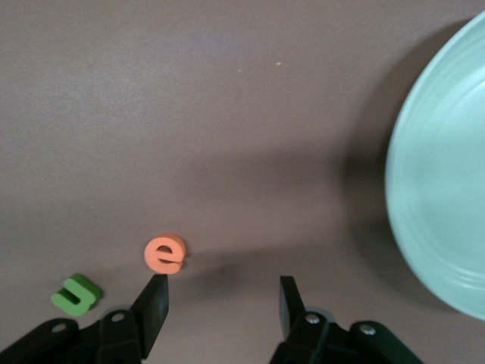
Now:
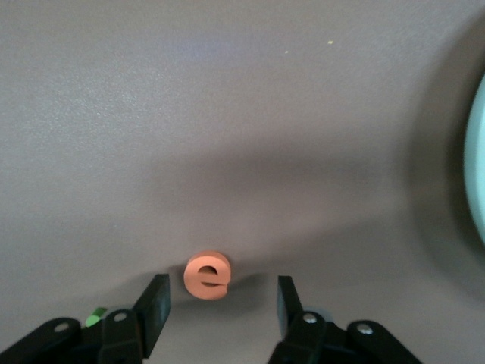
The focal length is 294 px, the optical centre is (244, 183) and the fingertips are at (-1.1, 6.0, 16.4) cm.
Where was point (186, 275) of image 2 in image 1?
[146, 251]
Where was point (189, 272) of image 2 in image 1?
[148, 249]
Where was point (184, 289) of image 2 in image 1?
[144, 263]
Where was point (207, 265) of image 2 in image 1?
[164, 244]
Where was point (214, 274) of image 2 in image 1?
[170, 253]
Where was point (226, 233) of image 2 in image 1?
[183, 220]
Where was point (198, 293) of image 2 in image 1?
[155, 267]
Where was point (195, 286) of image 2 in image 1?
[153, 261]
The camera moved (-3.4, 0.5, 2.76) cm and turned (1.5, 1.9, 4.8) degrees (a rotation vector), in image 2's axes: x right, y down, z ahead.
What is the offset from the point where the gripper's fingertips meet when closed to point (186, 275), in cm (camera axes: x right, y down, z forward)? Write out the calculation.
In image 1: (146, 251)
Lens distortion: small
With the camera's turn undone = (146, 251) rotated by (-1.5, -1.9, -4.8) degrees = (141, 269)
Parallax in x = 141 − 186 = -45 px
Pixels from centre = 141 − 244 = -103 px
Depth = (focal length × move right − pixels from centre × move ahead) / parallax = (294 × (-3.4) − (-103) × 2.76) / (-45) = (-999.6 − (-284.28)) / (-45) = -715.32 / (-45) = 15.9 cm
Right of the camera = (x − centre x) × depth / focal length = (186 − 244) × 15.9 / 294 = -3.1 cm
Down from the camera = (y − centre y) × depth / focal length = (275 − 183) × 15.9 / 294 = 5.0 cm
From the fingertips = (right, down, depth) − fingertips = (-3.1, 5.0, 15.9) − (-1.1, 6.0, 16.4) = (-2.0, -1.0, -0.5) cm
Would closing now pinch that exact spot? maybe
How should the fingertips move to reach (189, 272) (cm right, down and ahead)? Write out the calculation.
In image 1: (148, 249)
Lens distortion: small
With the camera's turn undone = (148, 249) rotated by (-1.5, -1.9, -4.8) degrees = (143, 266)
Parallax in x = 143 − 189 = -46 px
Pixels from centre = 143 − 244 = -101 px
Depth = (focal length × move right − pixels from centre × move ahead) / parallax = (294 × (-3.4) − (-101) × 2.76) / (-46) = (-999.6 − (-278.76)) / (-46) = -720.84 / (-46) = 15.7 cm
Right of the camera = (x − centre x) × depth / focal length = (189 − 244) × 15.7 / 294 = -2.9 cm
Down from the camera = (y − centre y) × depth / focal length = (272 − 183) × 15.7 / 294 = 4.8 cm
From the fingertips = (right, down, depth) − fingertips = (-2.9, 4.8, 15.7) − (-1.1, 6.0, 16.4) = (-1.8, -1.2, -0.7) cm
Would closing now pinch that exact spot? maybe
